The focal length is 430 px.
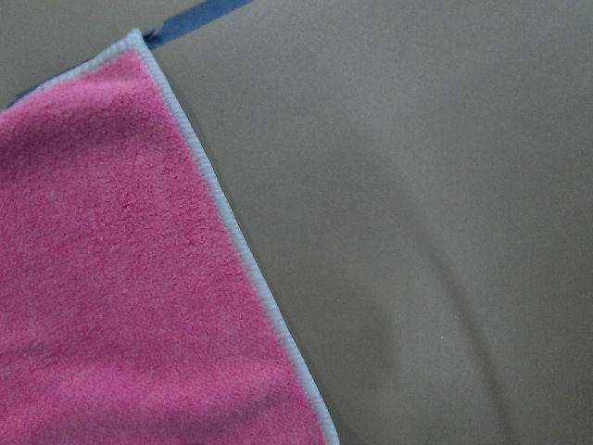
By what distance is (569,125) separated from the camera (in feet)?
0.65

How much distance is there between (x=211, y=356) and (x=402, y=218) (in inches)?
4.34

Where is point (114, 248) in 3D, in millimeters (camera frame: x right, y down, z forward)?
(-87, 13, 203)

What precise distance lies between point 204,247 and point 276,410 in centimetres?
8.3

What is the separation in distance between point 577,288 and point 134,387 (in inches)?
8.29

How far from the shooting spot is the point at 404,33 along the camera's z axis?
0.658 ft

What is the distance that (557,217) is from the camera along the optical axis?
0.20 m

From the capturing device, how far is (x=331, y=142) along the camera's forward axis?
20.2 centimetres

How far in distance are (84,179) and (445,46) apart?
0.18m

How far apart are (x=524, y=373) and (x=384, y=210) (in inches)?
3.90

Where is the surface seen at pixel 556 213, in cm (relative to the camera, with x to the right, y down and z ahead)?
(12.0, -0.3, 19.8)

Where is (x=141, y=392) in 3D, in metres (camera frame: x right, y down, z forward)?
(-0.073, 0.080, 0.200)

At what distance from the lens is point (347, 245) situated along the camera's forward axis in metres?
0.20

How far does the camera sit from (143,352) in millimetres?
201

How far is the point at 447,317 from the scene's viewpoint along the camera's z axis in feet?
0.65

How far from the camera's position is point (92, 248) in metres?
0.20

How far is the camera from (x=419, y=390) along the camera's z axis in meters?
0.20

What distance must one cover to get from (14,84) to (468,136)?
0.22m
